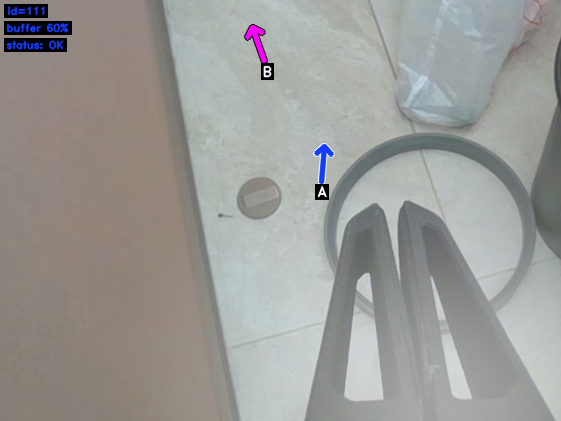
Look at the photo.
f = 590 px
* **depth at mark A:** 848 mm
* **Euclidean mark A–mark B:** 258 mm
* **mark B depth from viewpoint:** 970 mm
